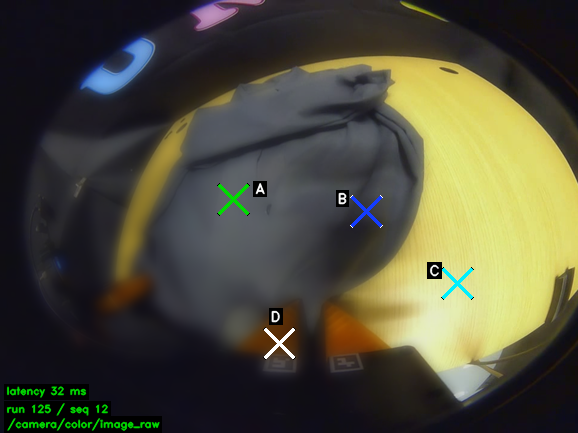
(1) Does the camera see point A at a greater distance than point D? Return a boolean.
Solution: true
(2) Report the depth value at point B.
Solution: about 16.0 centimeters
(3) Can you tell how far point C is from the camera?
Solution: about 10.9 centimeters
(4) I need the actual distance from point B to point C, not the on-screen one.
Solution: about 11.6 centimeters
